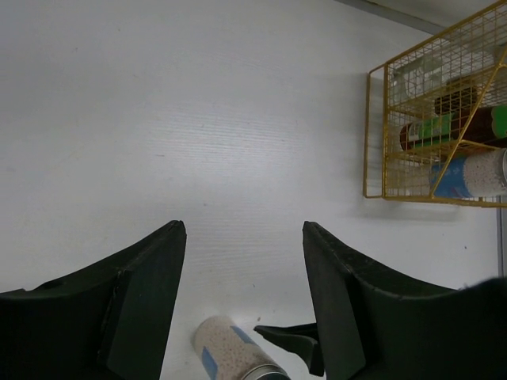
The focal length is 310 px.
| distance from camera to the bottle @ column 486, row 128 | 0.388 m |
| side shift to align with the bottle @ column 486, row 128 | 0.299 m right |
